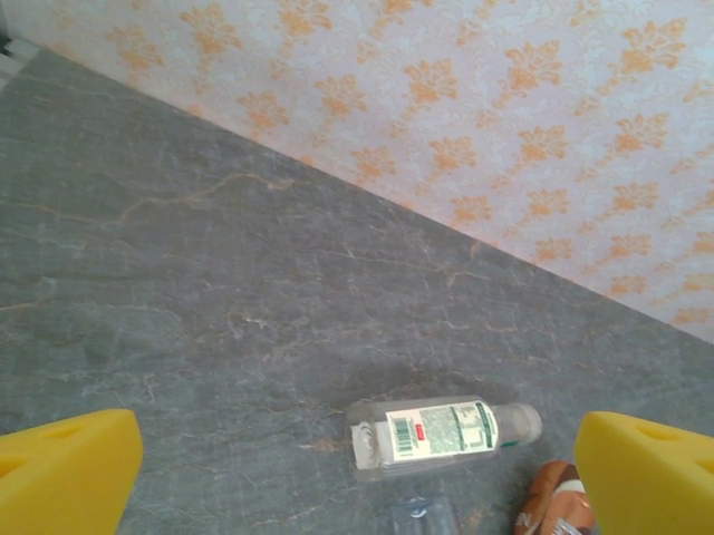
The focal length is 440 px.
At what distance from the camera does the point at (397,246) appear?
21.0 in
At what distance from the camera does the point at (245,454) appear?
14.0 in
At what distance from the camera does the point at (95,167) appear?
16.3 in
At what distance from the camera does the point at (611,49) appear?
15.1 in
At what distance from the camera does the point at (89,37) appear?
17.7 in
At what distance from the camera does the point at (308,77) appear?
17.8 in
